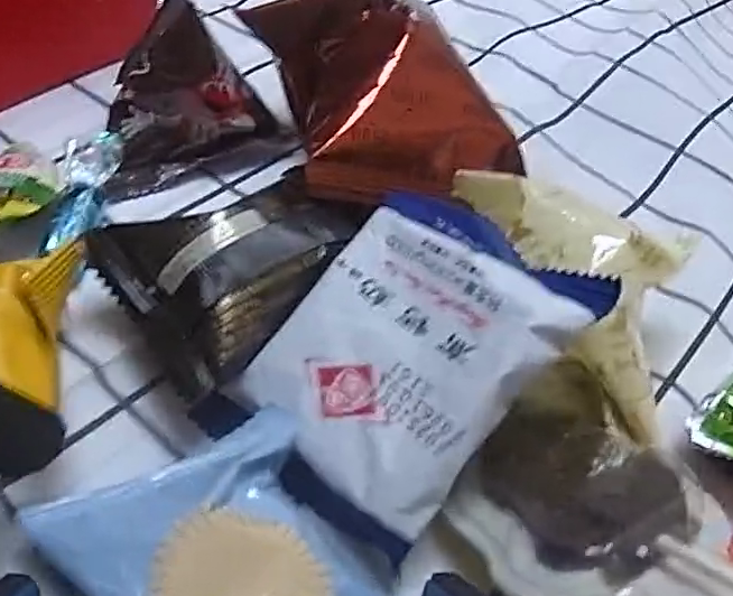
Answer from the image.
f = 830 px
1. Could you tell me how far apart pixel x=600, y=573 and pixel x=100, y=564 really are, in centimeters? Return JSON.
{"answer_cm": 9.8}
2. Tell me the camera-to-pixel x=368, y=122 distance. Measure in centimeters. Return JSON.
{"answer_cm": 22.4}
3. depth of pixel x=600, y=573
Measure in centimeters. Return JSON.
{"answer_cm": 15.2}
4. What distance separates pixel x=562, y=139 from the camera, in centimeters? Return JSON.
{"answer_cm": 31.6}
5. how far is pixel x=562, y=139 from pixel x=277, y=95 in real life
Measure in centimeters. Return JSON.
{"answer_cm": 11.0}
